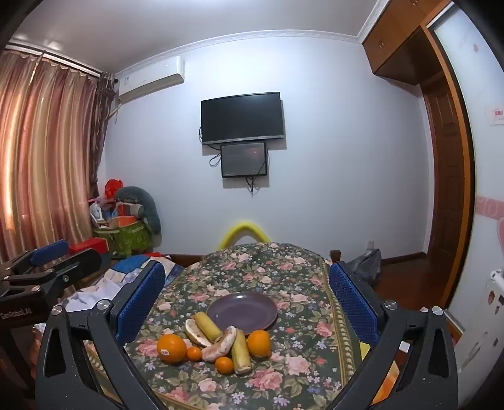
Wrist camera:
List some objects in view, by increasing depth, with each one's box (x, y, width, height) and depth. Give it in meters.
1. orange fruit: [215, 356, 19, 19]; 0.277 m
2. orange fruit: [157, 334, 30, 30]; 0.294 m
3. orange fruit: [186, 346, 16, 15]; 0.310 m
4. pinkish white lotus root: [202, 326, 35, 37]; 0.314 m
5. orange fruit: [247, 330, 25, 28]; 0.323 m
6. purple plate: [207, 292, 71, 43]; 0.493 m
7. gray plastic bag: [347, 249, 35, 38]; 1.338 m
8. white air conditioner: [119, 56, 65, 47]; 1.511 m
9. black television: [201, 92, 83, 53]; 1.552 m
10. small black monitor: [221, 141, 47, 37]; 1.602 m
11. yellow chair: [218, 221, 52, 29]; 1.741 m

